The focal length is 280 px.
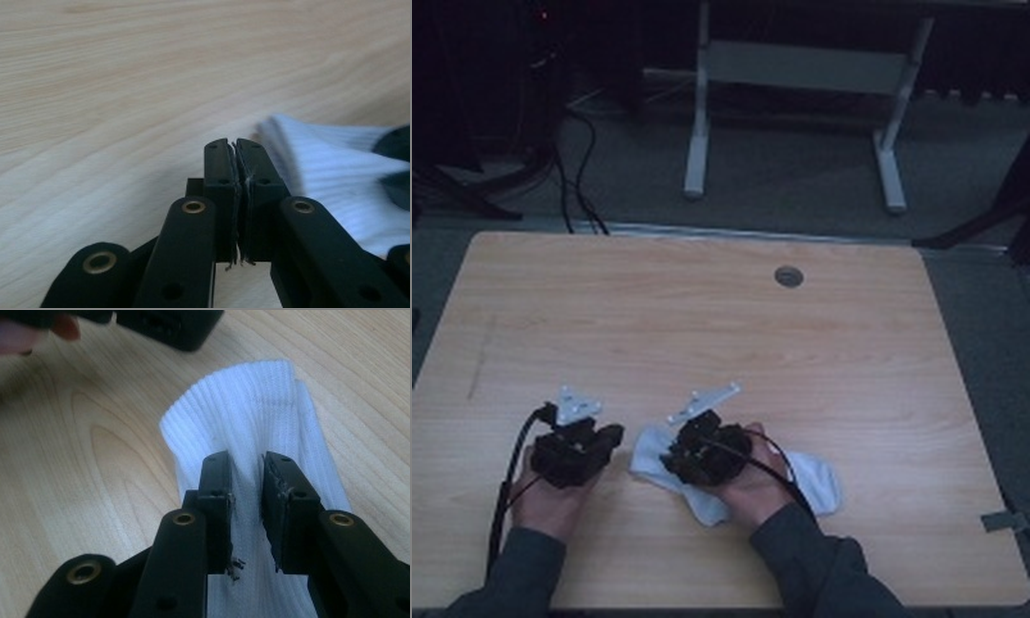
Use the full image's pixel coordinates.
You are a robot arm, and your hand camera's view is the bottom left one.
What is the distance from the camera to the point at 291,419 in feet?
0.354

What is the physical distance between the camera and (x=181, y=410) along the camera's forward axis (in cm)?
11.1

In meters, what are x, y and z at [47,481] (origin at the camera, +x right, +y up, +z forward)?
(-0.081, -0.009, 0.148)

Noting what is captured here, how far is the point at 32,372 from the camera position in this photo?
17.7cm

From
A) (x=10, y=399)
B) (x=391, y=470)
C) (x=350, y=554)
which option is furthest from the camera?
(x=10, y=399)

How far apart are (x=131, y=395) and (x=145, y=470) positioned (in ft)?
0.154

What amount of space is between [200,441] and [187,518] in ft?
0.144

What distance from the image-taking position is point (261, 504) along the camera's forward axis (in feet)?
0.306

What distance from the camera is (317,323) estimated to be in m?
0.154

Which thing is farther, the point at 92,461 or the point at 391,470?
the point at 92,461

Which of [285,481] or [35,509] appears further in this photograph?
[35,509]

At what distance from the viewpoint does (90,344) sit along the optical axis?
0.580 ft

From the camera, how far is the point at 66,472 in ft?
0.487

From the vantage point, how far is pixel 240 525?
9.1cm

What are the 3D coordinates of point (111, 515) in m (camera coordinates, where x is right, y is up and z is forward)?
(-0.044, -0.025, 0.136)

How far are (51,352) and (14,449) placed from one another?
0.066 m

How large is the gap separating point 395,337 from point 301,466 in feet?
0.328
